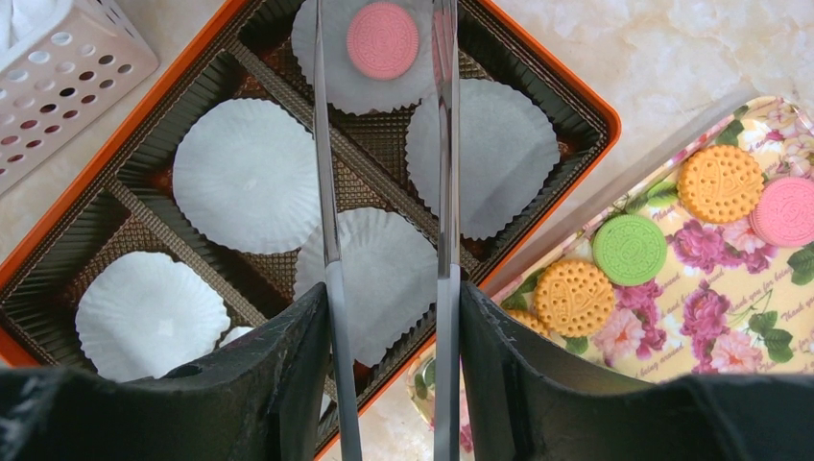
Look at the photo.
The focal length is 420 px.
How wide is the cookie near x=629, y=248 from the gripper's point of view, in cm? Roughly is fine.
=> 5 cm
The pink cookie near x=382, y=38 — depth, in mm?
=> 256 mm
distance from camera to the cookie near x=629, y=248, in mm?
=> 258 mm
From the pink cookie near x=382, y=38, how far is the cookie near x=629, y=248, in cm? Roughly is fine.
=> 20 cm
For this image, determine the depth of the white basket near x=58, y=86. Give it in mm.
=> 230 mm
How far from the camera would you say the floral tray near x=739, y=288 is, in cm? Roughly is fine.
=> 26 cm
